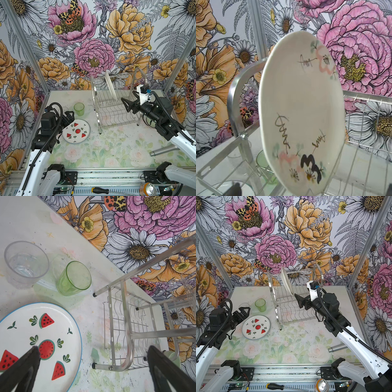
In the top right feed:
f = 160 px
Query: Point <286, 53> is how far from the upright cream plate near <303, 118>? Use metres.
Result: 0.079 m
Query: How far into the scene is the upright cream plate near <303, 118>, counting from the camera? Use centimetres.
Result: 21.2 cm
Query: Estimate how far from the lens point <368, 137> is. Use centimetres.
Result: 60.2 cm
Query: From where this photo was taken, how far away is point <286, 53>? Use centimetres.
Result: 18.2 cm
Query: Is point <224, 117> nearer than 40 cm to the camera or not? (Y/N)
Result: N
